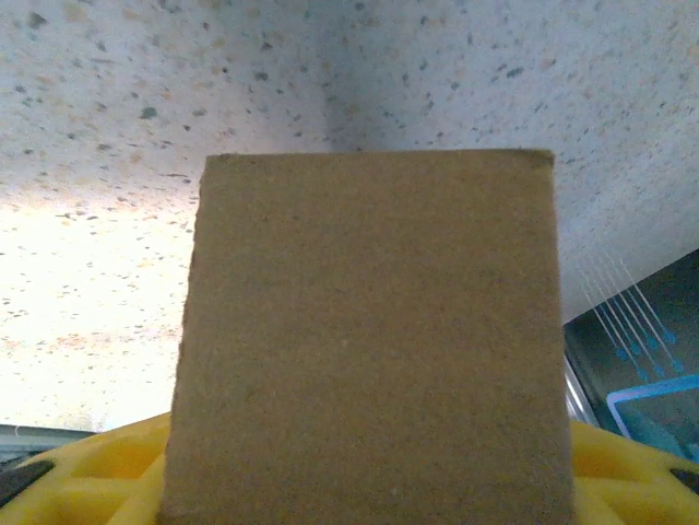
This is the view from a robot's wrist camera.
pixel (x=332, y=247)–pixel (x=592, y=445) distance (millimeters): 55
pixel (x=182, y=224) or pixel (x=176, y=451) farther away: pixel (x=182, y=224)
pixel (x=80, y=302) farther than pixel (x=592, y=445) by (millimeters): 104
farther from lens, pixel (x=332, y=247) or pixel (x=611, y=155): pixel (x=611, y=155)
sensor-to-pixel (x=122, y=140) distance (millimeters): 108
